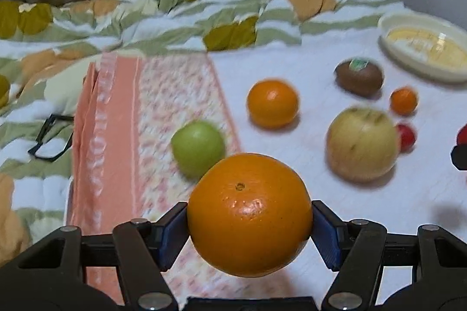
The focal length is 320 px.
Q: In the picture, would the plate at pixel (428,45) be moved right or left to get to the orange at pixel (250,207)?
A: left
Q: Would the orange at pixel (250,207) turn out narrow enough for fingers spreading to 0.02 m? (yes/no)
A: no
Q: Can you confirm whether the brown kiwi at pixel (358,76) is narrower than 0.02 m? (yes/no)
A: no
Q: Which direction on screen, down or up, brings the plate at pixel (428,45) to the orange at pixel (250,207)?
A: down
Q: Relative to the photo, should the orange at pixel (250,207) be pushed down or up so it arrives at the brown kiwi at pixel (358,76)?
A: up
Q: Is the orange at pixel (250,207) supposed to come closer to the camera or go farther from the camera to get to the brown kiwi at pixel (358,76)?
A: farther
